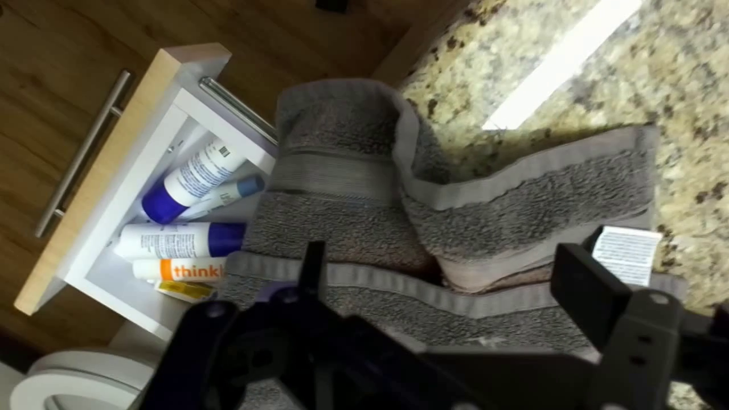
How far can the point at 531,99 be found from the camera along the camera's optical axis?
27.2 centimetres

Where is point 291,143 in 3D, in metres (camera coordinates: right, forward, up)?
(-0.054, 0.309, 0.047)

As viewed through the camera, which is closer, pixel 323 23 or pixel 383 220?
pixel 383 220

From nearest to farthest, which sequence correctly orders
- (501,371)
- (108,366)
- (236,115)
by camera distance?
(501,371), (236,115), (108,366)

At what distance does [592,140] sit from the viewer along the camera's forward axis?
0.265 m

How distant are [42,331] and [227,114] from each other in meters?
1.641

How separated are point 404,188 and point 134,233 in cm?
32.3

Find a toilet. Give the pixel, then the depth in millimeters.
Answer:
(80, 381), 485 millimeters

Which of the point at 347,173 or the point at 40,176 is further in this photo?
the point at 40,176

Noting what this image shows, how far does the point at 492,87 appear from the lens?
269 mm

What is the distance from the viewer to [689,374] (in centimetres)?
11.6

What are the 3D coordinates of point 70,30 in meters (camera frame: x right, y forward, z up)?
(-0.719, 1.023, 0.434)

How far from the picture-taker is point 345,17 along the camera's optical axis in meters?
1.017

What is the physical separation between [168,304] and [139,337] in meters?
0.073

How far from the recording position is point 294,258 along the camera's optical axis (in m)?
0.305

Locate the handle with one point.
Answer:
(82,154)

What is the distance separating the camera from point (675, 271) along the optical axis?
0.325m

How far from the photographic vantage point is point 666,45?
10.13 inches

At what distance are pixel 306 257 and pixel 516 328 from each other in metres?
0.220
